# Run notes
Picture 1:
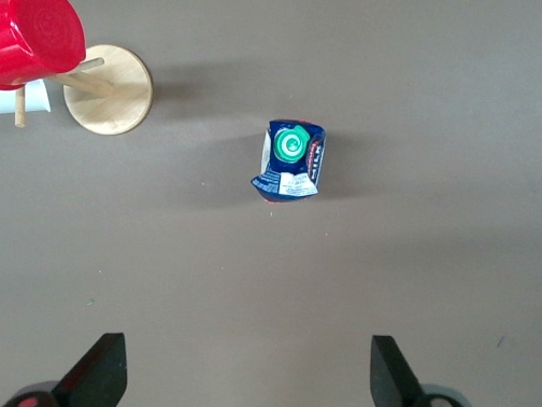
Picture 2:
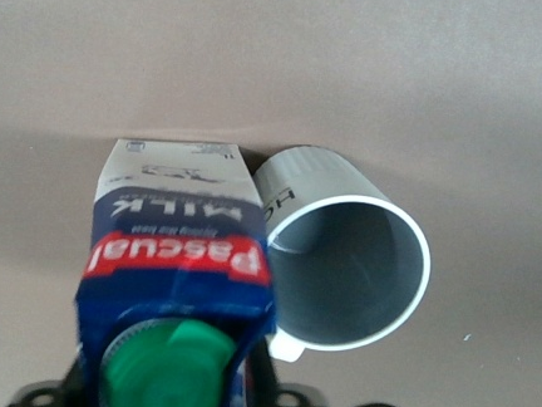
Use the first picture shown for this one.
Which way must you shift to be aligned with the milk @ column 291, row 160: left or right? Right
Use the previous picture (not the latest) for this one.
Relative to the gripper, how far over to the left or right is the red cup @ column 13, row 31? Left 170 mm
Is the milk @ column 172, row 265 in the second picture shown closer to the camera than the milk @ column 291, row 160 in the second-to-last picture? Yep
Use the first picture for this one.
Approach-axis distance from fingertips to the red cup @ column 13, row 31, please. 135 mm
